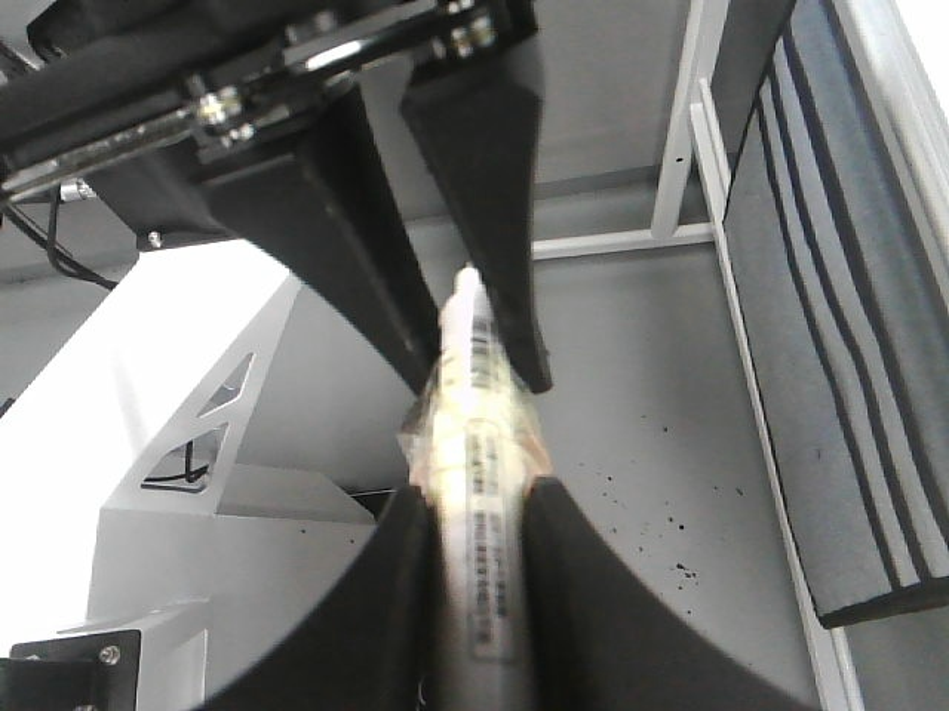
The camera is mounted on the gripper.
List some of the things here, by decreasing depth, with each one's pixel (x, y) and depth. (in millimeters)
1. white metal frame: [131, 385]; 469 mm
2. gray padded panel: [845, 316]; 465 mm
3. white metal frame: [899, 43]; 328 mm

